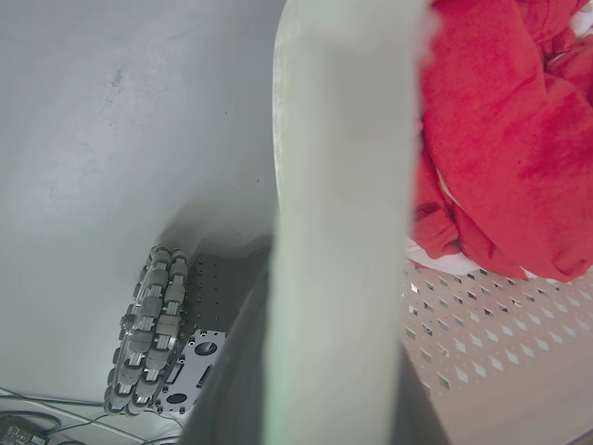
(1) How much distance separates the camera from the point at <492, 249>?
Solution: 19.9 centimeters.
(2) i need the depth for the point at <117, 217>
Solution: 44.5 centimeters.
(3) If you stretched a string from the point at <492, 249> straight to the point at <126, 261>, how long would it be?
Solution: 48.1 centimeters.
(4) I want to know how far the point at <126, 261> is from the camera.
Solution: 47.7 centimeters.
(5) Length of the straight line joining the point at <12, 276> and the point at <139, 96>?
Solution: 31.3 centimeters.
